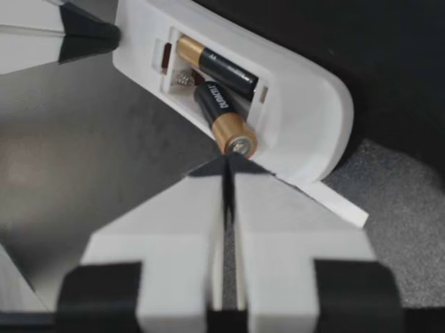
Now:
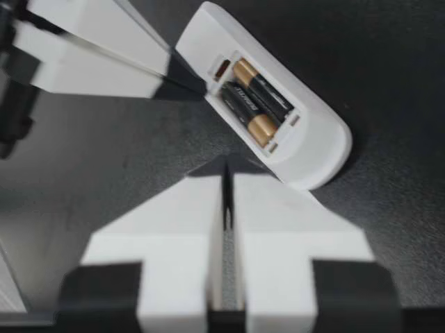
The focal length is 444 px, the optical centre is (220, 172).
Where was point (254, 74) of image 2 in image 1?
[200, 50]
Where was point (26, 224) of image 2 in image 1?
[59, 283]
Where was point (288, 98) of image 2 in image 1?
[248, 68]
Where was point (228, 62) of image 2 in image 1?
[169, 45]
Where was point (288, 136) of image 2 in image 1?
[262, 117]
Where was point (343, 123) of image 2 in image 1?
[330, 75]
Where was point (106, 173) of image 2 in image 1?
[107, 213]
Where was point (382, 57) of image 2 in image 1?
out of view
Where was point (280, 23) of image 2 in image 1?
out of view
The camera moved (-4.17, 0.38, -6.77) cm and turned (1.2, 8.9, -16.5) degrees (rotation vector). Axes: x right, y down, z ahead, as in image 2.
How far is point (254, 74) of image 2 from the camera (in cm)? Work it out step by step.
Match in image 1: (200, 50)
Lens distortion: small
Without the rotation = (200, 50) rotated by (-1.2, -8.9, 16.5) degrees = (166, 48)
Disparity in x = 166 - 254 = -88 px
Pixels from centre = 166 - 220 = -54 px
Depth = (focal length * move right - pixels from centre * move ahead) / disparity = (444 * (-4.17) - (-54) * (-6.77)) / (-88) = (-1851.48 - 365.58) / (-88) = -2217.06 / (-88) = 25.2 cm
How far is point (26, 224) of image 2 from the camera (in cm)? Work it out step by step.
Match in image 1: (59, 283)
Lens distortion: small
Without the rotation = (59, 283) rotated by (-1.2, -8.9, 16.5) degrees = (-54, 237)
Disparity in x = -54 - 26 = -80 px
Pixels from centre = -54 - 220 = -274 px
Depth = (focal length * move right - pixels from centre * move ahead) / disparity = (444 * (-4.17) - (-274) * (-6.77)) / (-80) = (-1851.48 - 1854.98) / (-80) = -3706.46 / (-80) = 46.3 cm
